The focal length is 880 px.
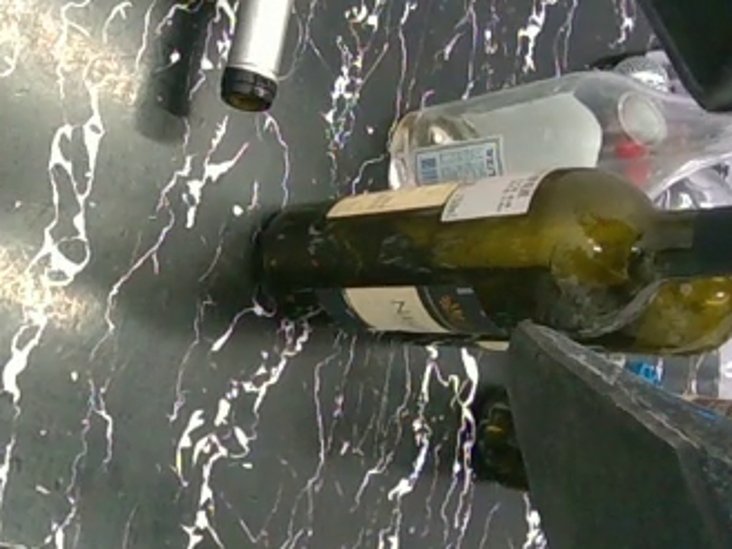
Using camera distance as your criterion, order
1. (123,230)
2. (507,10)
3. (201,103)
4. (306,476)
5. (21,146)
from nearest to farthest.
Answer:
(21,146) < (123,230) < (201,103) < (306,476) < (507,10)

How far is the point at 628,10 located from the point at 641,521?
0.819 metres

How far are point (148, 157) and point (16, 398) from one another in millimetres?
139

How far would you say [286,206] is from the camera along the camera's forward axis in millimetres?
513

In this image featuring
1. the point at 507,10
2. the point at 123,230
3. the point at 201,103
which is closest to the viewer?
the point at 123,230

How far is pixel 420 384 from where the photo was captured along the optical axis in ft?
1.966

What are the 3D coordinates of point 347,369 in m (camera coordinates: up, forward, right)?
(-0.058, 0.547, -0.013)

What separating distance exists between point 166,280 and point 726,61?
0.296 metres

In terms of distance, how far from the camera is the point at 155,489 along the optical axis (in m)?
0.442

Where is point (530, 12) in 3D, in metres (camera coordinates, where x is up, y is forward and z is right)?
(0.212, 0.719, 0.131)

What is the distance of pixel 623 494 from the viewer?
11.1cm

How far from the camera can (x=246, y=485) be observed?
0.486m

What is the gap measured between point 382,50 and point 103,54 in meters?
0.217

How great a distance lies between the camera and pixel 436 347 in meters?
0.613

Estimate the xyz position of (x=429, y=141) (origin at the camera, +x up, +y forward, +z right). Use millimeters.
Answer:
(84, 556, 39)

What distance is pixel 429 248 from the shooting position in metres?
0.409

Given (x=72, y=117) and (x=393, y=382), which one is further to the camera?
(x=393, y=382)

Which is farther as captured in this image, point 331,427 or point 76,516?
point 331,427

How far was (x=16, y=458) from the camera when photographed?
0.386 m

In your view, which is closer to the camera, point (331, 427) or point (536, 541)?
point (331, 427)

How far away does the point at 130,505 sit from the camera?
43.0 centimetres

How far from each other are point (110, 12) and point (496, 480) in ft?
1.368

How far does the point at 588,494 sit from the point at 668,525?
0.023 metres
